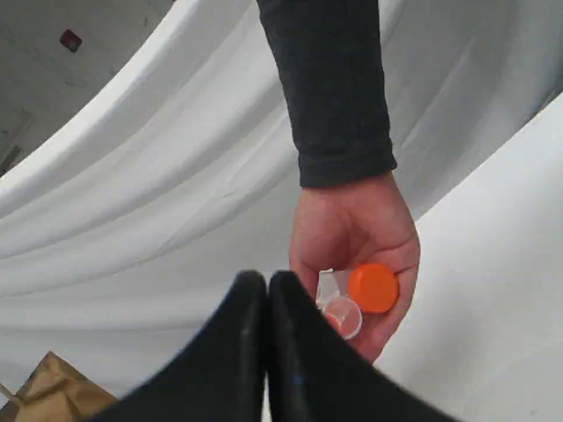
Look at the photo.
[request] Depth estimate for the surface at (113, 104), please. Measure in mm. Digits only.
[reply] 1036
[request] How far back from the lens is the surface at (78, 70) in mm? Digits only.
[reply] 3386
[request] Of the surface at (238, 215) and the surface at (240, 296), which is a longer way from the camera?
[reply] surface at (238, 215)
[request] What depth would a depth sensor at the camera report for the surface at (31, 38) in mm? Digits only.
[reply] 3321
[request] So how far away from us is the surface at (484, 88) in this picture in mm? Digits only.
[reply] 1128
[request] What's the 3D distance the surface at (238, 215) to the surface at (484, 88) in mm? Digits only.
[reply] 588
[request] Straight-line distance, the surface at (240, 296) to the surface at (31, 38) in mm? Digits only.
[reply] 3756
